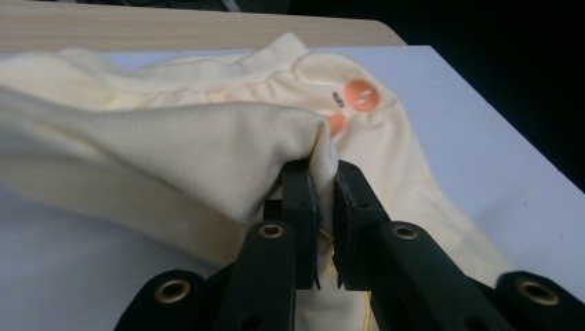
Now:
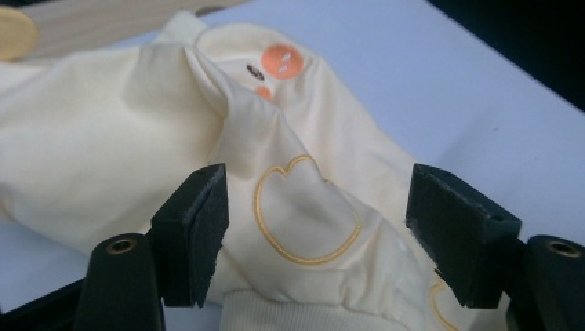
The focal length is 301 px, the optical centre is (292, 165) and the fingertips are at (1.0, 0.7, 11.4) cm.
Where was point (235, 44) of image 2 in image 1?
[327, 72]
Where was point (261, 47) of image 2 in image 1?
[347, 79]
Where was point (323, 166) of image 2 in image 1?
[381, 197]
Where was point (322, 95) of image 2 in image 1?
[391, 133]
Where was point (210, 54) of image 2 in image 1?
[306, 76]
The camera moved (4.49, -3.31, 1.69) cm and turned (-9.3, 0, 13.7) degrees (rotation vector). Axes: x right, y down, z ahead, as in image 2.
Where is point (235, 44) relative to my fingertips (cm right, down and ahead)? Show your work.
Match in image 1: (327, 72)
Lens distortion: small
Corrected for the turn = (327, 72) rotated by (9.3, 0, -13.7) degrees = (299, 9)
Parallax in x = 299 − 235 = 64 px
Pixels from centre = 299 − 292 = 7 px
Depth = (focal length × move right − pixels from centre × move ahead) ÷ parallax = (301 × 4.49 − 7 × 1.69) ÷ 64 = (1351.49 − 11.83) ÷ 64 = 1339.66 ÷ 64 = 20.9 cm
Right of the camera = (x − centre x) × depth ÷ focal length = (235 − 292) × 20.9 ÷ 301 = -4.0 cm
Down from the camera = (y − centre y) × depth ÷ focal length = (44 − 165) × 20.9 ÷ 301 = -8.4 cm
From the fingertips = (right, down, depth) − fingertips = (-4.0, -8.4, 20.9) − (1.0, 0.7, 11.4) = (-5.0, -9.1, 9.5) cm
Between the fingers? no
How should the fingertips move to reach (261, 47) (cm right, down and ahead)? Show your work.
Match in image 1: (347, 79)
Lens distortion: small
Corrected for the turn = (347, 79) rotated by (9.3, 0, -13.7) degrees = (321, 12)
Parallax in x = 321 − 261 = 60 px
Pixels from centre = 321 − 292 = 29 px
Depth = (focal length × move right − pixels from centre × move ahead) ÷ parallax = (301 × 4.49 − 29 × 1.69) ÷ 60 = (1351.49 − 49.01) ÷ 60 = 1302.48 ÷ 60 = 21.7 cm
Right of the camera = (x − centre x) × depth ÷ focal length = (261 − 292) × 21.7 ÷ 301 = -2.2 cm
Down from the camera = (y − centre y) × depth ÷ focal length = (47 − 165) × 21.7 ÷ 301 = -8.5 cm
From the fingertips = (right, down, depth) − fingertips = (-2.2, -8.5, 21.7) − (1.0, 0.7, 11.4) = (-3.2, -9.2, 10.3) cm
Between the fingers? no
